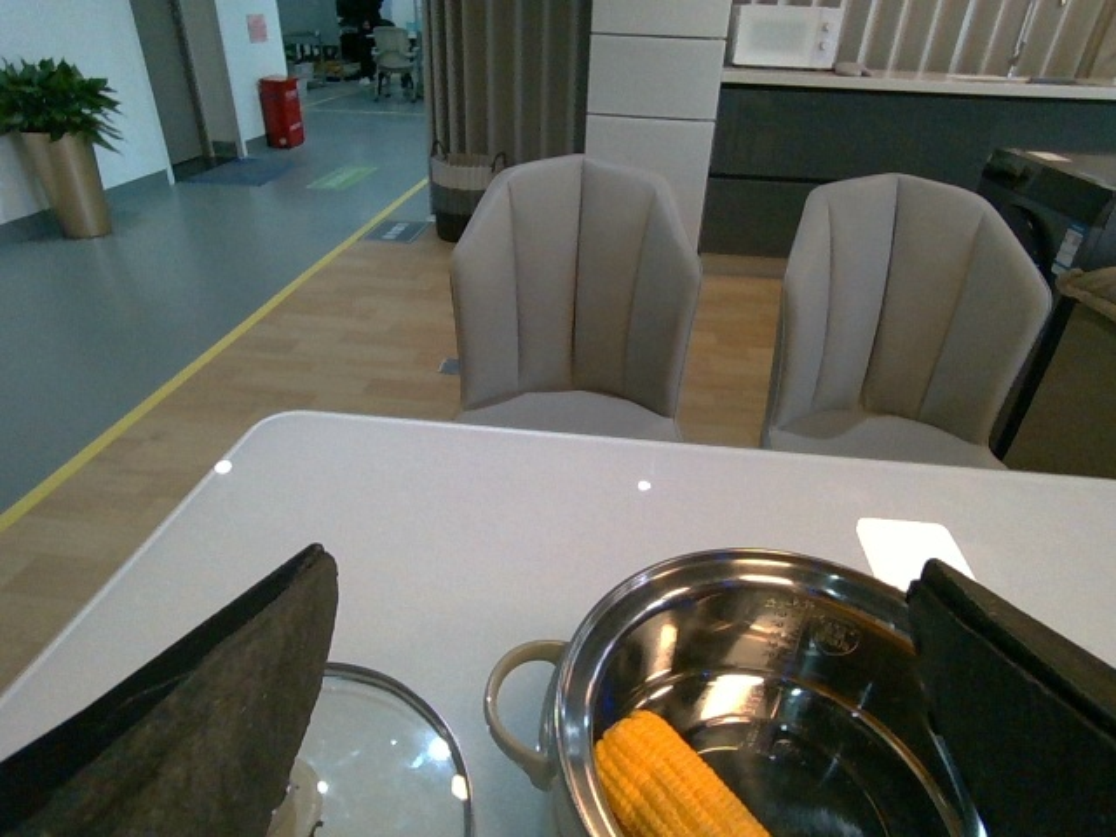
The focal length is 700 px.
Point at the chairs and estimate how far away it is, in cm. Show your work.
Location: (576, 299)
Opposite edges: (450, 283), (697, 305)
Span in pixels = √((697 − 450)² + (305 − 283)²) = 248 px
True span ≈ 46.4 cm
Distance = focal length × true span ÷ span in pixels = 700 × 46.4 ÷ 248 = 131.0 cm
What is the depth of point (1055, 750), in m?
0.07
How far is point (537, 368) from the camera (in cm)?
147.7
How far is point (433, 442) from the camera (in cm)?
78.6
